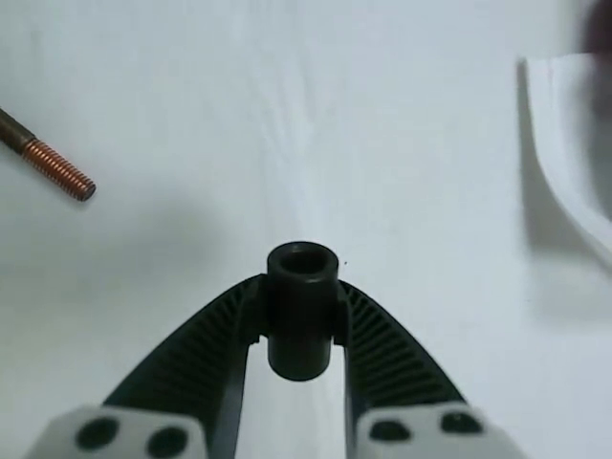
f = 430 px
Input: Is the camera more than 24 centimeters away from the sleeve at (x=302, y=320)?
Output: No
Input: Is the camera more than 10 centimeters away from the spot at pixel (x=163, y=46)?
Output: Yes
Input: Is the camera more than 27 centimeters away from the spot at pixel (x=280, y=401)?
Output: No
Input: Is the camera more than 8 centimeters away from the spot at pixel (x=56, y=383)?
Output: Yes
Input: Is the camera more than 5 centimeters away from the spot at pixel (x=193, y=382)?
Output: Yes
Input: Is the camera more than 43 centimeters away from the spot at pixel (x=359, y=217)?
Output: No
